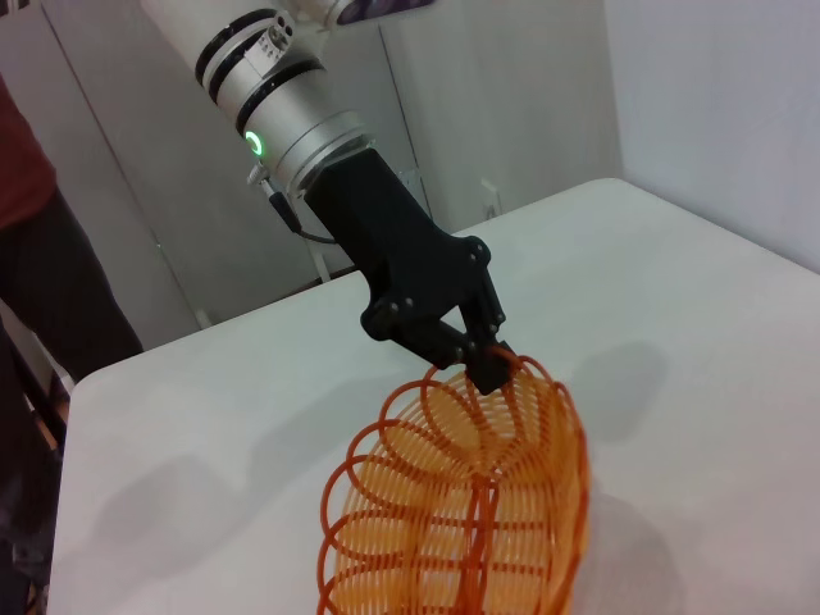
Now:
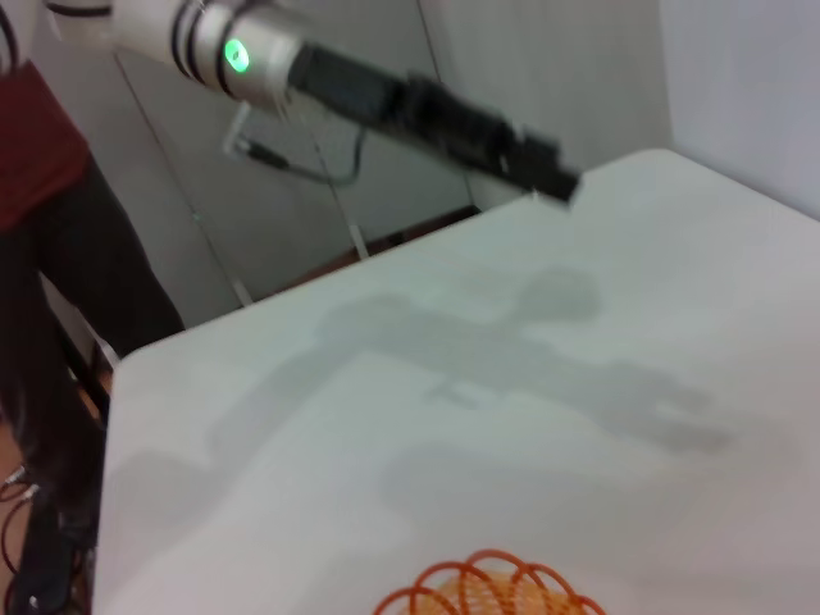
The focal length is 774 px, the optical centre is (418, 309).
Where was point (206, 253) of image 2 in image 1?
[170, 282]
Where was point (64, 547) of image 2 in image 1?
[17, 581]
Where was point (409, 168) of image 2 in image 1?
hidden
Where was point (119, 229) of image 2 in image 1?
[81, 256]
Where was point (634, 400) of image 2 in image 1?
[583, 411]
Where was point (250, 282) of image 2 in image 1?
[213, 311]
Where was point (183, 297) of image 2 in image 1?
[145, 328]
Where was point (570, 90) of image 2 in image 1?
[529, 125]
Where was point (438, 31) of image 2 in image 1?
[403, 68]
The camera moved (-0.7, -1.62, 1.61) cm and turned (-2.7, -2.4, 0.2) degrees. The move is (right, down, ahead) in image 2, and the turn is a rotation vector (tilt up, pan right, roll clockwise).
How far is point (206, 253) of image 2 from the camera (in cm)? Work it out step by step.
Same point in image 1: (170, 282)
Lens distortion: small
With the camera's turn undone = (170, 282) rotated by (2.7, 2.4, -0.2) degrees = (205, 247)
Shift in y = 247 - 253 = -6 px, too small to triangulate
Estimated depth: about 206.5 cm
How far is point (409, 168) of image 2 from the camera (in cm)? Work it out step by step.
Same point in image 1: hidden, so can't triangulate
Estimated depth: about 214.4 cm
